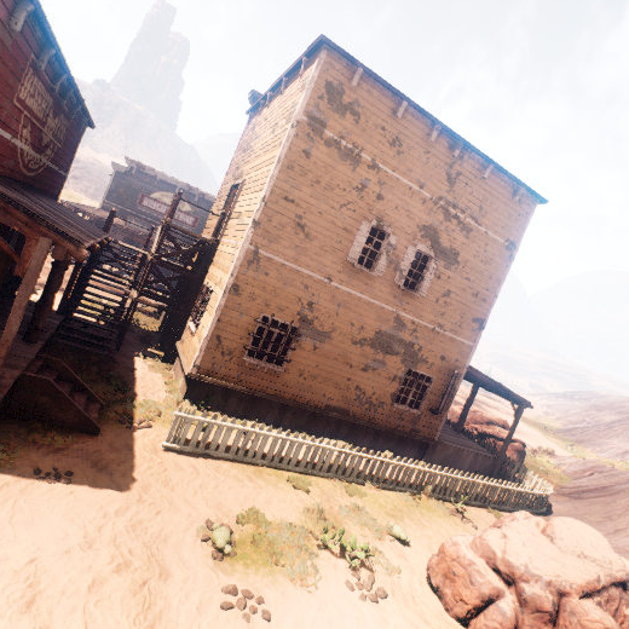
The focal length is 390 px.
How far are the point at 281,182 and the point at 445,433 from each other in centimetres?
1334

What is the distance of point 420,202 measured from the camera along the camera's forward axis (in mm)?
13093

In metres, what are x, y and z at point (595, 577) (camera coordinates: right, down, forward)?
(4.96, 4.63, 7.54)

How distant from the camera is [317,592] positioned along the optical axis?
6483 mm

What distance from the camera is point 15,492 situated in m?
5.56

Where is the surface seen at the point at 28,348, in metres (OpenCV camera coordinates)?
(-6.17, 0.72, 7.96)

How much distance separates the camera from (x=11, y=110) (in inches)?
274

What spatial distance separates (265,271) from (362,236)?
11.1 feet

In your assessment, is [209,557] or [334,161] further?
[334,161]

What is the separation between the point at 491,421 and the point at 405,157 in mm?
15943

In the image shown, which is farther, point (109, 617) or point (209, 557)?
point (209, 557)

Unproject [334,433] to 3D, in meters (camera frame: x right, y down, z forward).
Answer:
(0.65, 4.09, 13.83)

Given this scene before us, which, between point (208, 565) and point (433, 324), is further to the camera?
point (433, 324)

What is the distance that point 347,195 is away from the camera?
11.9 metres

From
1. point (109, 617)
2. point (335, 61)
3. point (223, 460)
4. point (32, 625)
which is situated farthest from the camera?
point (335, 61)

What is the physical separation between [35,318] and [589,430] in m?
55.8

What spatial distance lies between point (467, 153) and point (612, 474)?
66.9 ft

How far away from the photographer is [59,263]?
8161 millimetres

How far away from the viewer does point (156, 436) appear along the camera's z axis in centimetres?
892

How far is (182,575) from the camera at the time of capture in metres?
5.56

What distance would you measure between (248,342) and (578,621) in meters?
8.85

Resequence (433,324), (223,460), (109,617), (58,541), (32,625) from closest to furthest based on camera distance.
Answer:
(32,625)
(109,617)
(58,541)
(223,460)
(433,324)

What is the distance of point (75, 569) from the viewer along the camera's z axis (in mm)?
4901
